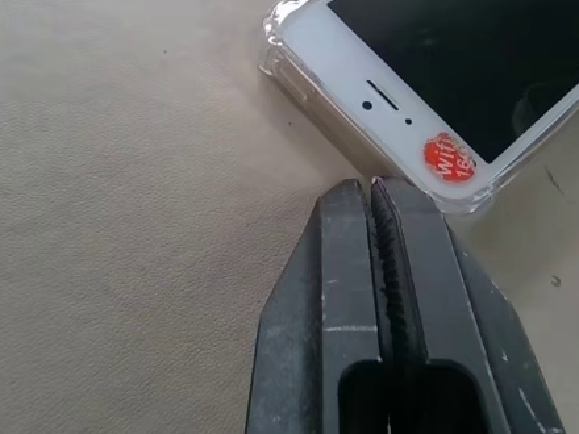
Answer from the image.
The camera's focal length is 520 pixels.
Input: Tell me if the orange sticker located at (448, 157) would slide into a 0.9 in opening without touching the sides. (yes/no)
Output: Yes.
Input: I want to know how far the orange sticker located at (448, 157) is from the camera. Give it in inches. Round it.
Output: 4 in.
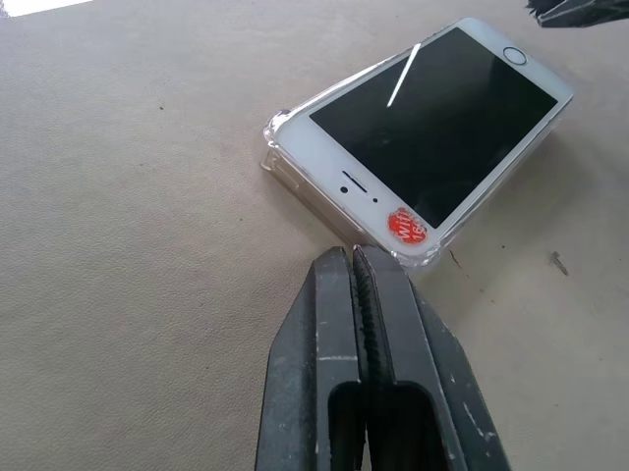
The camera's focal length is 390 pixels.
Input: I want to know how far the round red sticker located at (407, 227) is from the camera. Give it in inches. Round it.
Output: 4 in.
